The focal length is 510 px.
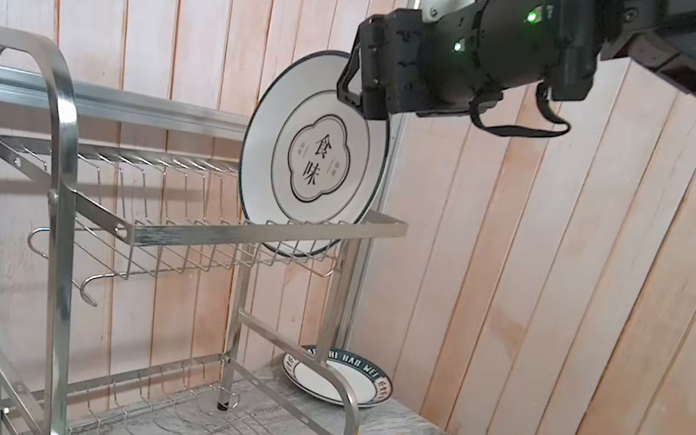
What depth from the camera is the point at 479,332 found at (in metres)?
0.85

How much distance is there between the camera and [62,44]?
0.54 m

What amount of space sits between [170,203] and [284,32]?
28.4 cm

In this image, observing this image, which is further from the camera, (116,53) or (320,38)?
(320,38)

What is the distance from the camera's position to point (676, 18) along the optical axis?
291mm

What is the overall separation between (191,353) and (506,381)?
19.85 inches

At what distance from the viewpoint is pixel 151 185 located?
650 millimetres

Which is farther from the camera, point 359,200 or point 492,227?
point 492,227

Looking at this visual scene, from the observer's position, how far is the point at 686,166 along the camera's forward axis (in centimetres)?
71.5

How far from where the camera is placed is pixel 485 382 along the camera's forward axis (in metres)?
0.84

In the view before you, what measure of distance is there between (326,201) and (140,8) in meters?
0.31

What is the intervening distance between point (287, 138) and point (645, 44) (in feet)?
1.10

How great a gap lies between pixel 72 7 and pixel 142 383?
0.44 meters

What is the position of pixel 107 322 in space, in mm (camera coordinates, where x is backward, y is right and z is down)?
(-633, -322, 130)

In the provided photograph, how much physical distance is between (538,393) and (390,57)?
605mm

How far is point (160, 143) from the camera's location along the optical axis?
0.65 meters

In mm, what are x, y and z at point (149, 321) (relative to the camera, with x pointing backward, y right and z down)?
(-681, -283, 138)

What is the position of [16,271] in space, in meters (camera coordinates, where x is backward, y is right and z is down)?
(-0.537, -0.377, 0.056)

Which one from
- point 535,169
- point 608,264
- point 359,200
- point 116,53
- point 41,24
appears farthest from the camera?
point 535,169

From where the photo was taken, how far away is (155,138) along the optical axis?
0.64 m

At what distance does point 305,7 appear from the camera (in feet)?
2.60

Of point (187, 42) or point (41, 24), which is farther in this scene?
point (187, 42)

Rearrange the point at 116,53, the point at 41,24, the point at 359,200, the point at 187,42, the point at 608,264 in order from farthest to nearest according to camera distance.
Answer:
the point at 608,264
the point at 187,42
the point at 116,53
the point at 41,24
the point at 359,200
